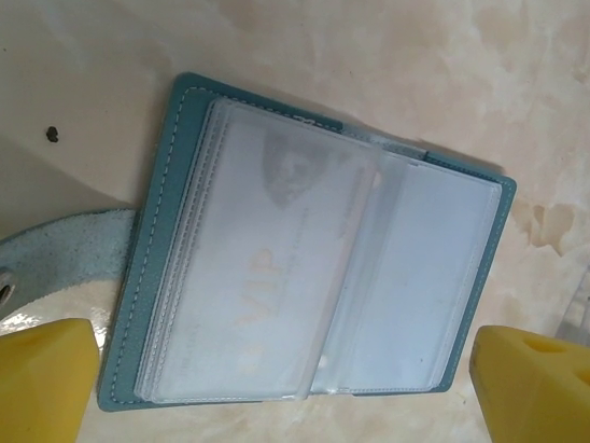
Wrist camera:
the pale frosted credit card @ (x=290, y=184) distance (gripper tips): 5.5 centimetres.
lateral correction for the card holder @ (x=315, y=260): Right.
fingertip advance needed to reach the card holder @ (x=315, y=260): 5.0 centimetres.
